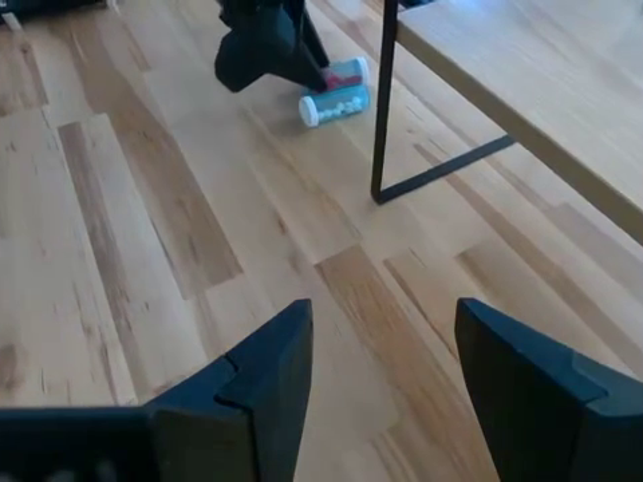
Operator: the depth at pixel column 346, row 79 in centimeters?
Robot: 41.8 cm
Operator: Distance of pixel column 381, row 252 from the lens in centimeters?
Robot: 31.6 cm
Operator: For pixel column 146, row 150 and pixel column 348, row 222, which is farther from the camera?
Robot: pixel column 146, row 150
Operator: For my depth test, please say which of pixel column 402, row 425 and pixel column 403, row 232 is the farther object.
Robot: pixel column 403, row 232
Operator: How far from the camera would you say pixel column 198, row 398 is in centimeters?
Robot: 6.1 cm
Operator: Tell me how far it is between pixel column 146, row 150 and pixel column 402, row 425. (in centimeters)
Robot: 30.5 cm
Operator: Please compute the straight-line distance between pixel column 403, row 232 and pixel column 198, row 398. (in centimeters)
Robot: 27.9 cm
